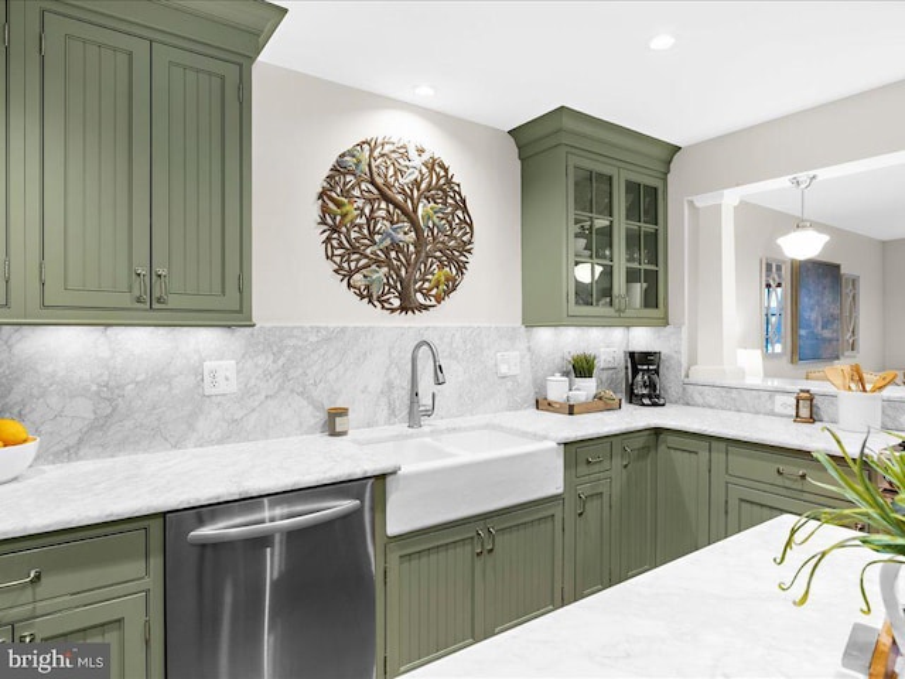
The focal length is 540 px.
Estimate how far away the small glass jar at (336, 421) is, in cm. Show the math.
Edge pixels: (337, 406), (337, 436)
Real size ≈ 12.9 cm
Apparent size = 436 - 406 = 30 px
Distance = focal length * real size / apparent size = 540 * 12.9 / 30 = 232.2 cm
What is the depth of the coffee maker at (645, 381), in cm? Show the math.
Edge pixels: (646, 351), (646, 406)
Real size ≈ 33.3 cm
Apparent size = 406 - 351 = 55 px
Distance = focal length * real size / apparent size = 540 * 33.3 / 55 = 326.9 cm
